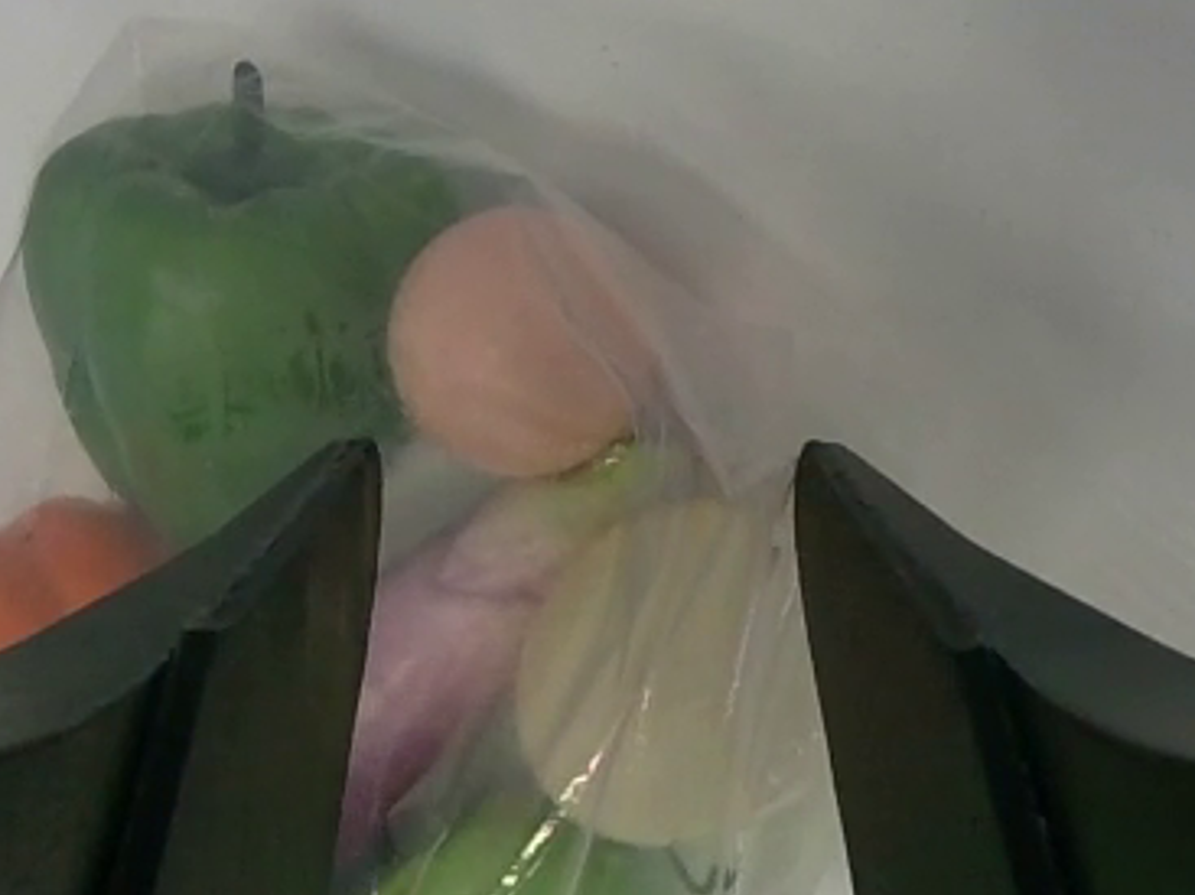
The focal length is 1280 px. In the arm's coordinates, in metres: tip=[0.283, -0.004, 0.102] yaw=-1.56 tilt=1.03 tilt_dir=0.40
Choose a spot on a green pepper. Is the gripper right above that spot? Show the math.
Green pepper: at (219, 248)
Spot straight below the gripper: (868, 437)
Error right in the picture ≈ -0.093 m
Error up in the picture ≈ 0.034 m
Picture right, in the arm's axes = (cos(yaw), sin(yaw)) = (cos(-1.56), sin(-1.56)) = (0.011, -1.000)
Picture up, in the arm's axes = (-sin(yaw), cos(yaw)) = (1.000, 0.011)
Move = error right × picture right + error up × picture up = -0.093 × (0.011, -1.000) + 0.034 × (1.000, 0.011) = (0.033, 0.093) m
Goal = tip + move = (0.283, -0.004) + (0.033, 0.093) = (0.316, 0.089) m
Length of the move = √(0.033² + 0.093²) = 0.099 m
Lined up (within 0.02 m)? 0.099 ≥ 0.02, so no
